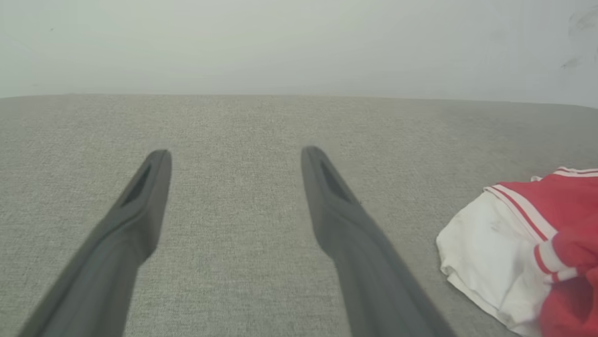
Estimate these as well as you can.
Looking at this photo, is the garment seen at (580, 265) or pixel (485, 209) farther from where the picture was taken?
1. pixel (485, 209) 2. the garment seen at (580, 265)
1
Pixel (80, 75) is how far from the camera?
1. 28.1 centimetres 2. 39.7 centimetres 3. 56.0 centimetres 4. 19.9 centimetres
3
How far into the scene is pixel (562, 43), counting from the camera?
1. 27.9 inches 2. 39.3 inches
1
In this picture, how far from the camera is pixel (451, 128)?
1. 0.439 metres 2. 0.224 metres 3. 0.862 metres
1
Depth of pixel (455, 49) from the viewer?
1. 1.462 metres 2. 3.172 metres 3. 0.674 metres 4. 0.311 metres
3
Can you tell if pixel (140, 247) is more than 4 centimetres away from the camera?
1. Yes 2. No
1
